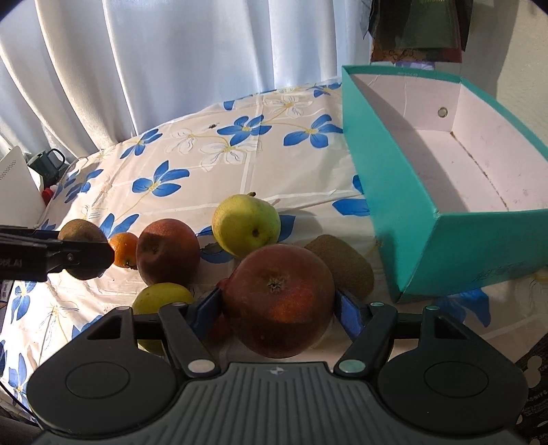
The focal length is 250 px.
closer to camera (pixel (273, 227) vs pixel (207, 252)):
Pixel (273, 227).
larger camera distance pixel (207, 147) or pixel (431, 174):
Pixel (207, 147).
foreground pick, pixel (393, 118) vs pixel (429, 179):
Pixel (429, 179).
